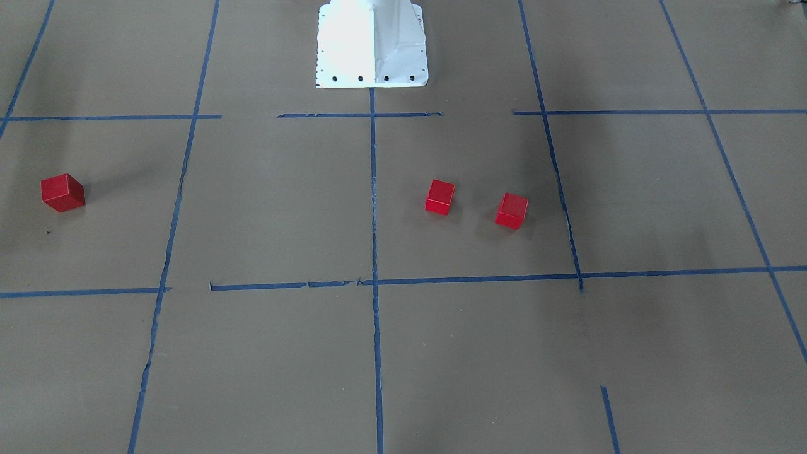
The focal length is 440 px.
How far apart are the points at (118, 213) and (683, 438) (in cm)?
112.8
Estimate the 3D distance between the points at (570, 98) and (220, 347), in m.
0.93
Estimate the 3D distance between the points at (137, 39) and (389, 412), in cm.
104.8
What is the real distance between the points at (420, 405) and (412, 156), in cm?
51.0
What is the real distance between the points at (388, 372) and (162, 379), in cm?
38.9
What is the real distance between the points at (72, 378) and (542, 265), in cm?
87.2
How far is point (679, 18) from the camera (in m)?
1.19
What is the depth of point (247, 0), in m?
1.12
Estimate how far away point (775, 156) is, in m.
1.01
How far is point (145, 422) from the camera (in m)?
0.72
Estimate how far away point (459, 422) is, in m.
0.74
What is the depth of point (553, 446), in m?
0.73
